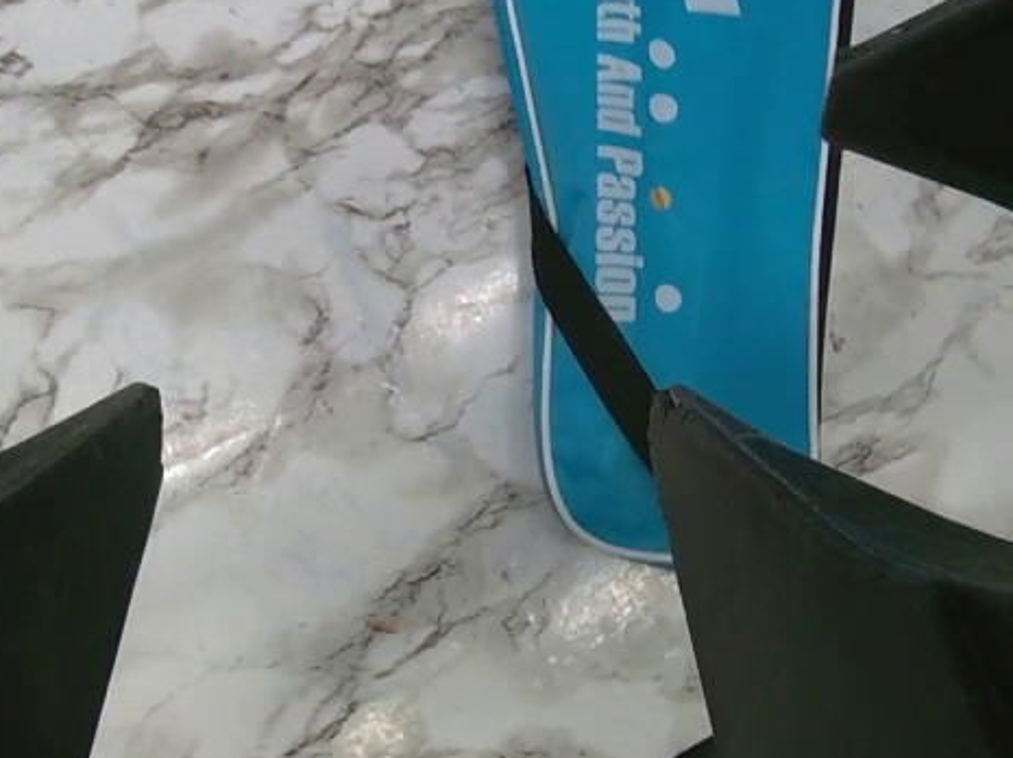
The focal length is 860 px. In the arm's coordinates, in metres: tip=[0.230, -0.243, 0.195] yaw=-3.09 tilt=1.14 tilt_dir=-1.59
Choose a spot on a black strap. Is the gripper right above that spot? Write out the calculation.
Black strap: at (604, 356)
Going straight down, the gripper lands at: (359, 467)
Gap right in the picture ≈ 0.085 m
Gap up in the picture ≈ 0.038 m
Picture right, in the arm's axes = (cos(yaw), sin(yaw)) = (cos(-3.09), sin(-3.09)) = (-0.999, -0.052)
Picture up, in the arm's axes = (-sin(yaw), cos(yaw)) = (0.052, -0.999)
Move = gap right × picture right + gap up × picture up = 0.085 × (-0.999, -0.052) + 0.038 × (0.052, -0.999) = (-0.083, -0.042) m
Target = tip + move = (0.230, -0.243) + (-0.083, -0.042) = (0.147, -0.285) m
Length of the move = √((-0.083)² + (-0.042)²) = 0.093 m
Lined up (within 0.02 m)? 0.093 ≥ 0.02, so no
